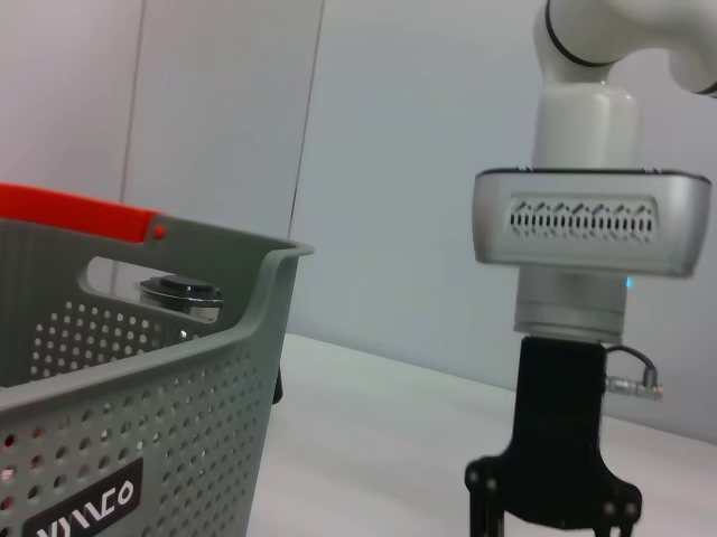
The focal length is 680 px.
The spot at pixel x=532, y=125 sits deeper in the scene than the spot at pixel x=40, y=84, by 0.34 m.
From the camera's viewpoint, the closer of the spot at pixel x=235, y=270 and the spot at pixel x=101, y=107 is the spot at pixel x=235, y=270.
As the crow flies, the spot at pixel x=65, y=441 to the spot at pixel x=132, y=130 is 0.47 m.
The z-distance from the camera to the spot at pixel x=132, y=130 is 0.64 m.
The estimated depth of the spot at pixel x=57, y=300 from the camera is 0.47 m.
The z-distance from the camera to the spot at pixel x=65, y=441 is 0.23 m.
